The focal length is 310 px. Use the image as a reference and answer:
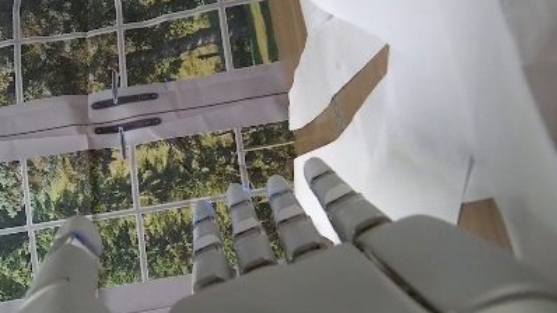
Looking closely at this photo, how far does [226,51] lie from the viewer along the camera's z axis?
0.59 m

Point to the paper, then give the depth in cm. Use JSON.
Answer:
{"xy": [434, 55], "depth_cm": 16.2}

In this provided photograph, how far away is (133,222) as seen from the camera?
510mm

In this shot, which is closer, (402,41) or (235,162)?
(402,41)

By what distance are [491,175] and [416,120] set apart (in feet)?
0.18

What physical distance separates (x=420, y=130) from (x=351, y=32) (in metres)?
0.10

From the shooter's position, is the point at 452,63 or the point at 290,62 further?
the point at 290,62

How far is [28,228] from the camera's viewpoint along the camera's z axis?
1.555 ft

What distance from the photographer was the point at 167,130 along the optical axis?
0.55 m

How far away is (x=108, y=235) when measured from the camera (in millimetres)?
497

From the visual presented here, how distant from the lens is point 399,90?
20.0 centimetres

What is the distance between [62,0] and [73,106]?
211 millimetres

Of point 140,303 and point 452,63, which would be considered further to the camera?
point 140,303

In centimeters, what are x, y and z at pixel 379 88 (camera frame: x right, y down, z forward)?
(6.3, -3.9, 22.5)

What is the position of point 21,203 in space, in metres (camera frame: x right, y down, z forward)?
(-0.459, 0.075, 0.477)

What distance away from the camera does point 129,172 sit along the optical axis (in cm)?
52.3

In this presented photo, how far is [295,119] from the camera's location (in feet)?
1.51

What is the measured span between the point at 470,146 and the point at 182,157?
1.543 feet
